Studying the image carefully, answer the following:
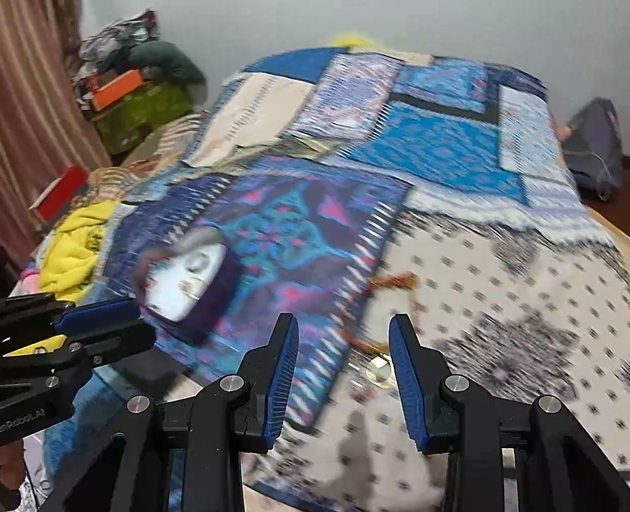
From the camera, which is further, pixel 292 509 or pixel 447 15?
pixel 447 15

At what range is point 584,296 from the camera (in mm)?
158

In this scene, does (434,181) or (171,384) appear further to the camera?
(434,181)

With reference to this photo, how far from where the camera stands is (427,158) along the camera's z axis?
0.445m

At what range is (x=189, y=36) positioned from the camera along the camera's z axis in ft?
4.405

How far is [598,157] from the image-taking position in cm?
82.5

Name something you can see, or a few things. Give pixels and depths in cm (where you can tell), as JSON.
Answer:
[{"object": "bracelet", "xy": [393, 282]}, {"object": "grey bag", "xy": [597, 149], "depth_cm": 82.9}]

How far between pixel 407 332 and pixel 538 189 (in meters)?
0.399

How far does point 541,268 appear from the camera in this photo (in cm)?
20.2

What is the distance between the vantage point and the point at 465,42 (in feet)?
3.287

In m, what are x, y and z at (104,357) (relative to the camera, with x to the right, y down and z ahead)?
(-0.107, 0.051, 0.128)

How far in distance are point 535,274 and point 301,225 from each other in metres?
0.206

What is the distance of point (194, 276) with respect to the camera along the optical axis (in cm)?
25.3

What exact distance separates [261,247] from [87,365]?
19.1 cm

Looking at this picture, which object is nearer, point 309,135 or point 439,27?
point 309,135

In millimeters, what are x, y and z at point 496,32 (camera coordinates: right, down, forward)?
(741, -937, 904)

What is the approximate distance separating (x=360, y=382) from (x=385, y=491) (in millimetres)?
80

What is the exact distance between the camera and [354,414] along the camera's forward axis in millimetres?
188
